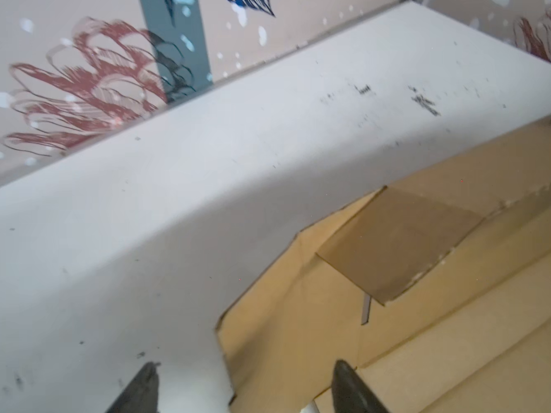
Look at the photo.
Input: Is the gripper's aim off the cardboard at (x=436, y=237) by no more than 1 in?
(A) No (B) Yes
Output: A
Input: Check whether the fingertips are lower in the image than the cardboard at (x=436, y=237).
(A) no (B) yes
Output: B
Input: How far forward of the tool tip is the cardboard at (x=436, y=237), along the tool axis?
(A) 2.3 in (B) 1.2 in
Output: B
